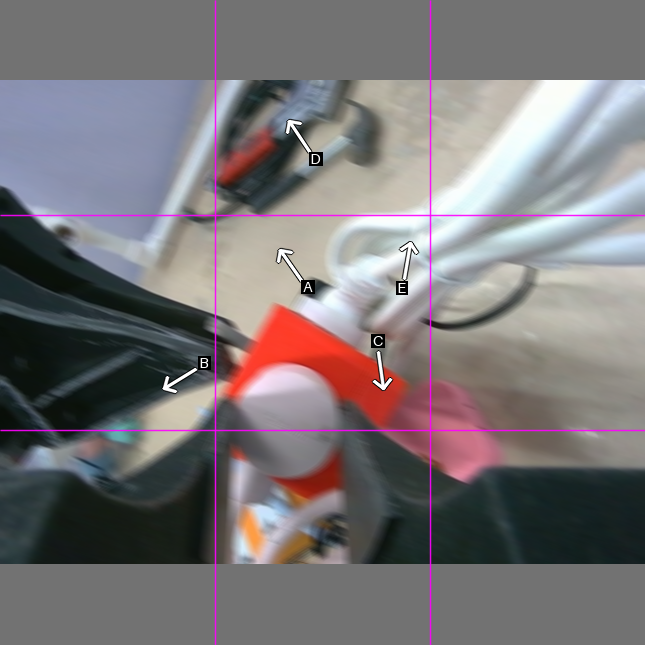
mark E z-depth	6 in.
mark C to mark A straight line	11 in.
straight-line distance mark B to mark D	13 in.
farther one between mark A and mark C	Mark A.
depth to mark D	17 in.
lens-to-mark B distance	7 in.
